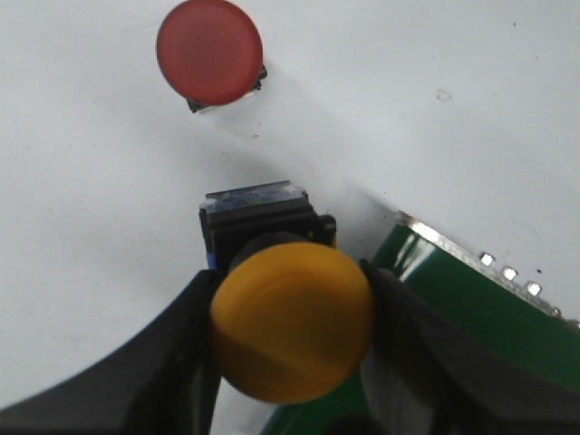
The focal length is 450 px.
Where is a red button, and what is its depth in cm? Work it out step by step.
Location: (210, 54)
Endpoints: (157, 52), (262, 52)
Apparent span = 262 - 157 = 105 px
Physical span: about 3.8 cm
Depth = focal length * physical span / apparent span = 450 * 3.8 / 105 = 16.3 cm
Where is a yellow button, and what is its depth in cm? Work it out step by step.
Location: (293, 313)
Endpoints: (289, 243), (294, 402)
Apparent span = sqrt((294 - 289)^2 + (402 - 243)^2) = 159 px
Physical span: about 3.5 cm
Depth = focal length * physical span / apparent span = 450 * 3.5 / 159 = 9.9 cm
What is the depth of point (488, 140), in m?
0.265
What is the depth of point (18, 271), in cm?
24.0
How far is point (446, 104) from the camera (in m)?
0.258
